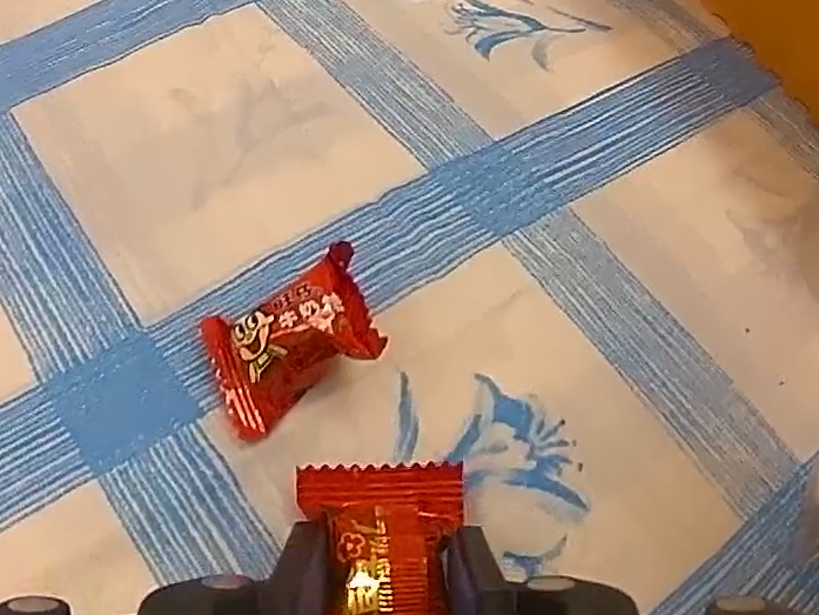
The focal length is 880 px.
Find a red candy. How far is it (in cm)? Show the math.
Pixel: (268, 358)
Edges: (219, 385), (364, 303)
Span in the image = √((364 - 219)² + (385 - 303)²) = 167 px
Physical span ≈ 3.6 cm
Distance from the camera = focal length × physical span / span in the image = 880 × 3.6 / 167 = 19.0 cm
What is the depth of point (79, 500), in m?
0.174
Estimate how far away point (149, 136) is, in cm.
23.0
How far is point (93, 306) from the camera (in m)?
0.199
